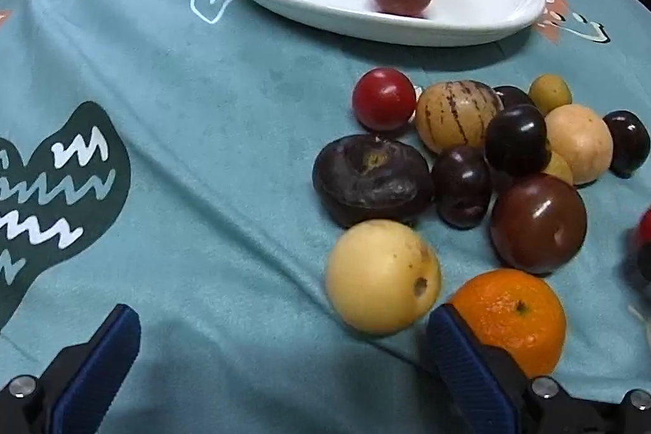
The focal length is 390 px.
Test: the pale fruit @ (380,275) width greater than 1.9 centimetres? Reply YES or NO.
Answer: YES.
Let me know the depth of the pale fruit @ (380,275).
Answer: 108 millimetres.
